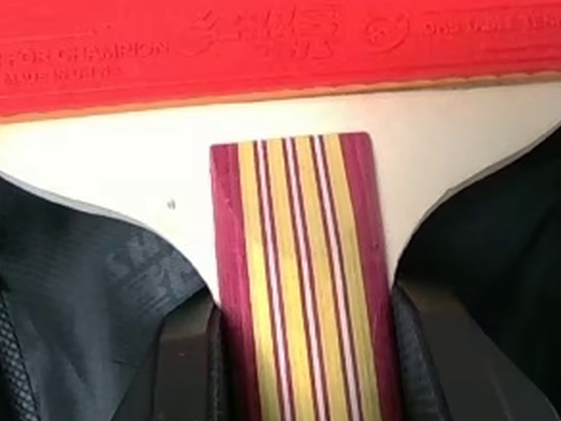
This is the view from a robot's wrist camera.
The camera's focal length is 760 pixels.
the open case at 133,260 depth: 131mm
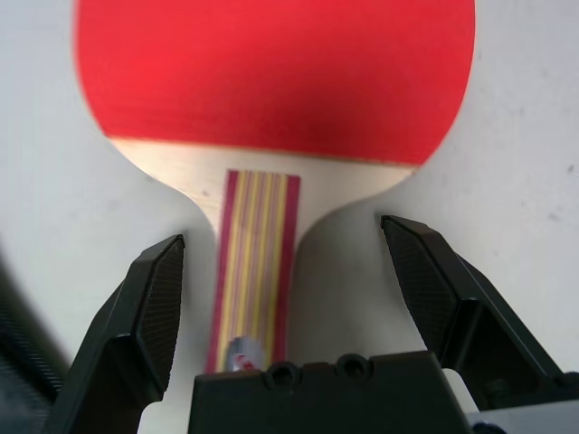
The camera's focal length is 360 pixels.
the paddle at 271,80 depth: 152mm
